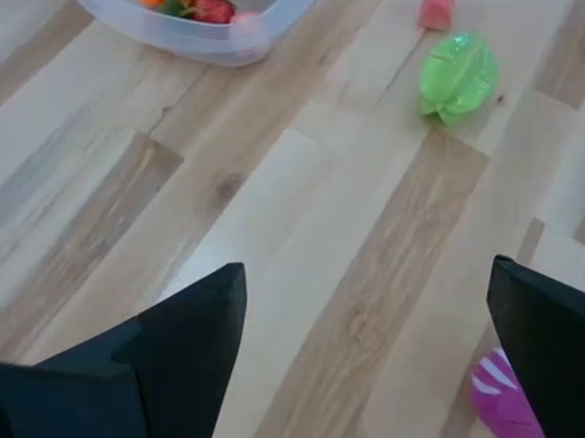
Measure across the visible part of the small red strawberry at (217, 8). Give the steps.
Actual span ≈ 3.1 cm
Endpoints: (189, 8), (235, 8)
Apparent span = 235 − 189 = 46 px
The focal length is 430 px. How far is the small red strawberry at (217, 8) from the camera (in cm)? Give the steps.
Depth = focal length × actual span / apparent span = 430 × 3.1 / 46 = 29.0 cm
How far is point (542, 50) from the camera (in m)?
0.341
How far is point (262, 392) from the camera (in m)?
0.241
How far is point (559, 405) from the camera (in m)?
0.078
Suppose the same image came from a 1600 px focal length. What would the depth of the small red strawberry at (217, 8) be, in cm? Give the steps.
Depth = focal length × actual span / apparent span = 1600 × 3.1 / 46 = 107.8 cm
